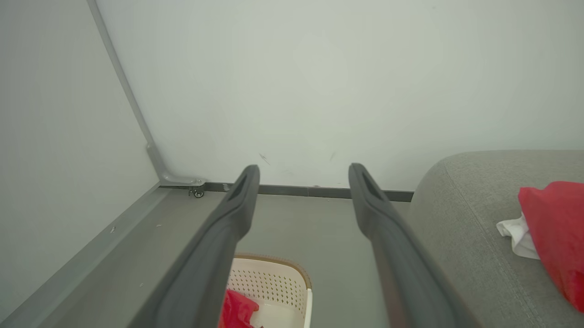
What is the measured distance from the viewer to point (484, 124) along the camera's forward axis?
634 mm

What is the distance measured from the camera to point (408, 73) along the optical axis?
0.613 metres

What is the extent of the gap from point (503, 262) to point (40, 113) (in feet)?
3.335

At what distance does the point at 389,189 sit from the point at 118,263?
0.964 meters

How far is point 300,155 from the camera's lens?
832 mm

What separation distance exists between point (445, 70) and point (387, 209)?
26.77 inches

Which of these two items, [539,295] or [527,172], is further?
[527,172]

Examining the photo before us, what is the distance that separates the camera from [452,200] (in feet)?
1.235

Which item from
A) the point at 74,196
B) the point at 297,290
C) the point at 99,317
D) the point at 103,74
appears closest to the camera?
the point at 297,290

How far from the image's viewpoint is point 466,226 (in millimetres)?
327

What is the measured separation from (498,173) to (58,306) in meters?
1.123

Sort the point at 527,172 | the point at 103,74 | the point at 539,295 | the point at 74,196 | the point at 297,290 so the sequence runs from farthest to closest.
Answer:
1. the point at 103,74
2. the point at 74,196
3. the point at 297,290
4. the point at 527,172
5. the point at 539,295

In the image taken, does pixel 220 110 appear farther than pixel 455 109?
Yes

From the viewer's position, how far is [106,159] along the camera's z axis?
76.1 centimetres

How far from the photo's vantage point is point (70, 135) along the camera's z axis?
25.61 inches

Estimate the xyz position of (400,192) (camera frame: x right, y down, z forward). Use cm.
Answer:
(39.6, 10.4, 81.6)

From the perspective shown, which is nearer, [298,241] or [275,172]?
[298,241]

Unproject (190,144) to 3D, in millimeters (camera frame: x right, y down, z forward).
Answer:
(-412, -76, 918)

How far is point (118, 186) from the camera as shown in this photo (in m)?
0.802

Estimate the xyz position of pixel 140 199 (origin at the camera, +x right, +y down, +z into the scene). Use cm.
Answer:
(-60.2, 14.4, 89.2)

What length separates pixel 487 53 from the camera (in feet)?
1.782

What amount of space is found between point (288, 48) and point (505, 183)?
588 mm

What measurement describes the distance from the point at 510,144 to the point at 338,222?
1.857 feet
